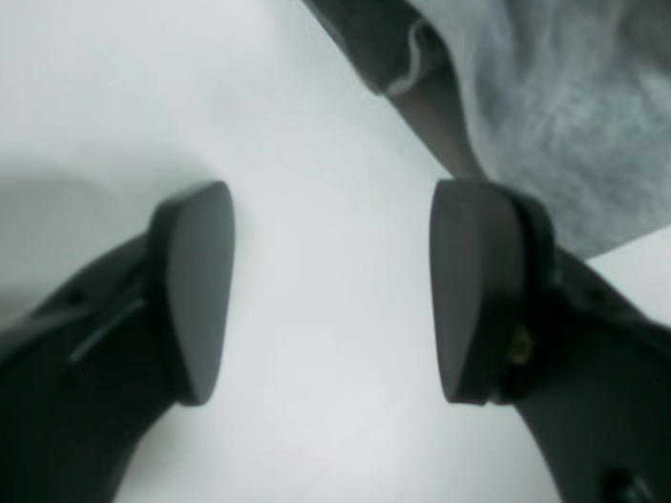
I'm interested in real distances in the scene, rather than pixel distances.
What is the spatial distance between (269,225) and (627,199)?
0.156 metres

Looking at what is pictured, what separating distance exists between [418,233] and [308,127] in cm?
5.5

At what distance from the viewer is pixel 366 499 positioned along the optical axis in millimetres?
165

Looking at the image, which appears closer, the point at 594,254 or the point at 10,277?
the point at 10,277

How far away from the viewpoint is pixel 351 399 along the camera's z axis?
0.556 feet

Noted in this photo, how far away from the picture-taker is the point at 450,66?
0.686 ft

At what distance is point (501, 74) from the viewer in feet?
0.675

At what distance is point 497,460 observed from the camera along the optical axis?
0.183 m

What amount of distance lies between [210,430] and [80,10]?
0.452ft

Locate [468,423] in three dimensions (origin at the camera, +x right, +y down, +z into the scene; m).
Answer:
(0.047, 0.060, 0.182)

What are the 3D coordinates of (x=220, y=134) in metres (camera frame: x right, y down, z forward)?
(-0.038, -0.039, 0.172)

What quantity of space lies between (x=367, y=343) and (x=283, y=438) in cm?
4.1

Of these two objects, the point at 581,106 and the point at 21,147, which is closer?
the point at 21,147

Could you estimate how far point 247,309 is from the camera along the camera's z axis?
0.164m

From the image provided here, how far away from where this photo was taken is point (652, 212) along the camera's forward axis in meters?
0.222

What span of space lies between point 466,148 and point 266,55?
8.4 centimetres

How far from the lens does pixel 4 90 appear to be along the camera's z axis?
0.153m

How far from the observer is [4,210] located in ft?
0.483

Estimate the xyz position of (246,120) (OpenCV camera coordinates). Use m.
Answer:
(-0.030, -0.044, 0.176)

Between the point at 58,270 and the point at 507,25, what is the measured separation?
189 mm
